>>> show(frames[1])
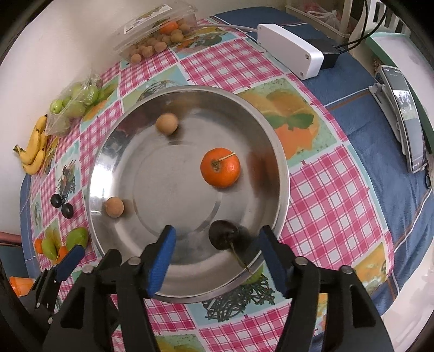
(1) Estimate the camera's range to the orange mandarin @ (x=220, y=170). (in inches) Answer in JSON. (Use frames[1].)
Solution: {"result_in": 5.6}
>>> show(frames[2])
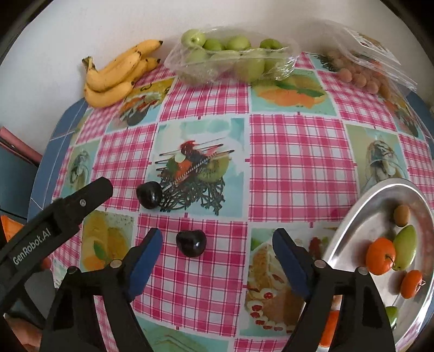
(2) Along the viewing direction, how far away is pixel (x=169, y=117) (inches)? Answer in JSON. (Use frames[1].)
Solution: {"result_in": 7.1}
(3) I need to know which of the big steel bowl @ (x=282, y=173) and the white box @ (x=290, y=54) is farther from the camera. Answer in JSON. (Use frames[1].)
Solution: {"result": "white box"}
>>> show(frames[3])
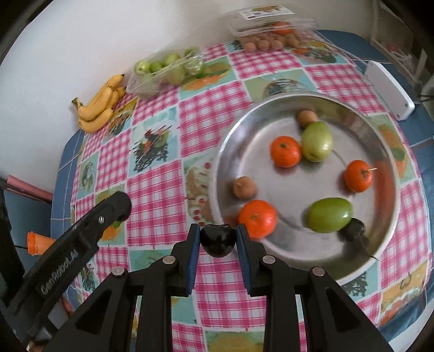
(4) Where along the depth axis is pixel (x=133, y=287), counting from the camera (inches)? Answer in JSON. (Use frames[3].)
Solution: {"result_in": 2.5}
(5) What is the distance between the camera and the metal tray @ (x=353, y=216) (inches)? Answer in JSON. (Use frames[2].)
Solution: {"result_in": 3.9}
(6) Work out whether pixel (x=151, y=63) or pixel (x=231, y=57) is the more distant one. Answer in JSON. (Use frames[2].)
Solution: {"result": "pixel (x=151, y=63)"}
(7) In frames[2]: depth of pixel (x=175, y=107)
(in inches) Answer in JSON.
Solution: {"result_in": 8.5}
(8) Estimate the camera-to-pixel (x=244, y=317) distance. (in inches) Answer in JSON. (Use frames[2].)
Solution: {"result_in": 4.8}
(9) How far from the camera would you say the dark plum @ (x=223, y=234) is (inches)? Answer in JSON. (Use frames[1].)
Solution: {"result_in": 5.6}
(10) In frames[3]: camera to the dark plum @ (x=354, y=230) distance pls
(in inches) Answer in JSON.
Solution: {"result_in": 5.0}
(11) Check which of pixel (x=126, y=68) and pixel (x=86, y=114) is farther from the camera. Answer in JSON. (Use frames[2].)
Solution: {"result": "pixel (x=86, y=114)"}
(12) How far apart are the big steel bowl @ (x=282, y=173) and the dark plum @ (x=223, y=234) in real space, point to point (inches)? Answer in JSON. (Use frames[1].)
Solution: {"result_in": 2.8}
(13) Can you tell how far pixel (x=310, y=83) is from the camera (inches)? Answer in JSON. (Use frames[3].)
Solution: {"result_in": 8.1}
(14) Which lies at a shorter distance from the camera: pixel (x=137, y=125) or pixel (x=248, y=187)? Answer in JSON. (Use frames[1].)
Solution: {"result": "pixel (x=248, y=187)"}
